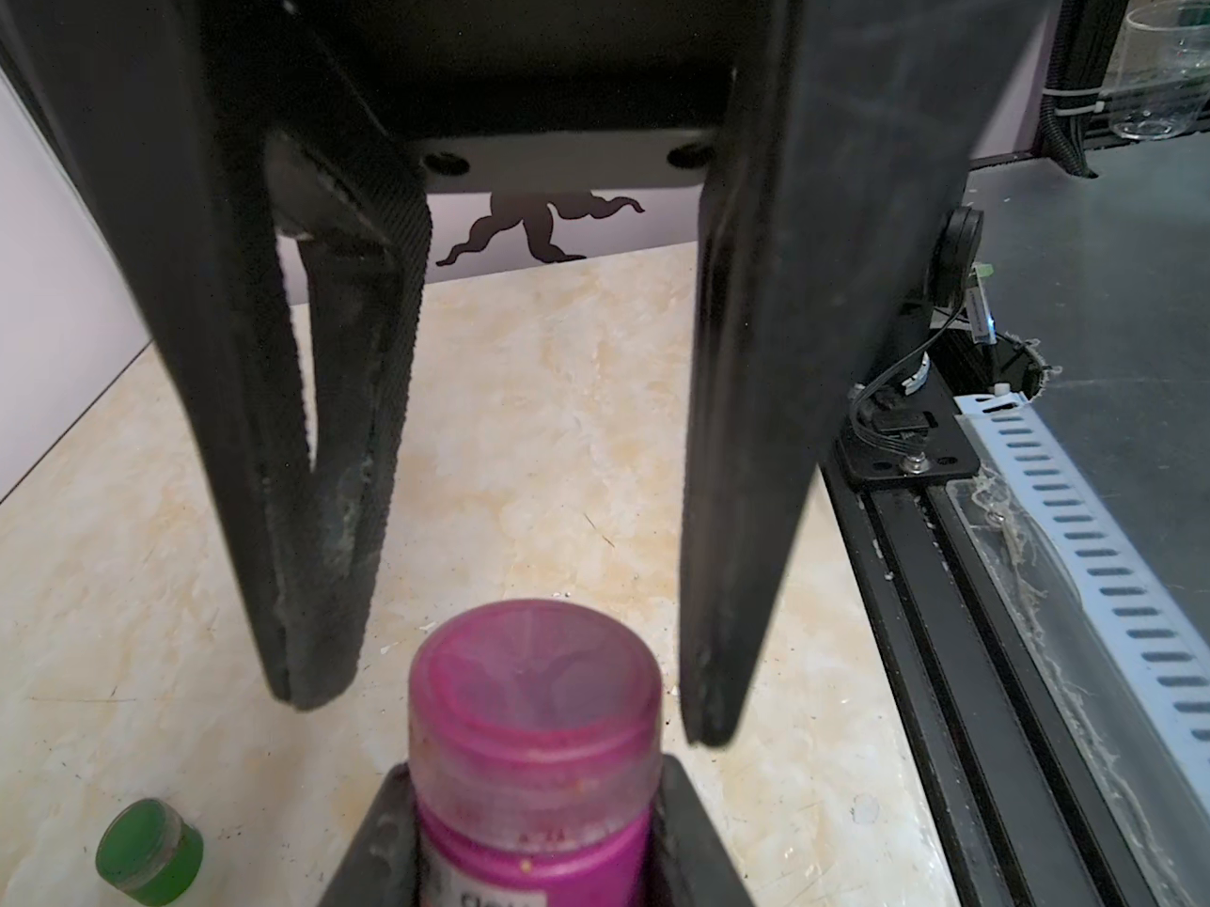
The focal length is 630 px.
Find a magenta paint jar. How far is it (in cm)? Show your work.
Position in the image: (530, 679)
Edge pixels: (416, 802), (650, 802)
Span in the image = 650 - 416 = 234 px
Physical span ~ 2.9 cm
Distance = focal length * physical span / span in the image = 630 * 2.9 / 234 = 7.8 cm
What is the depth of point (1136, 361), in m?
0.41
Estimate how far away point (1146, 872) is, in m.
0.23
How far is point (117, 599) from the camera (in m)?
0.46
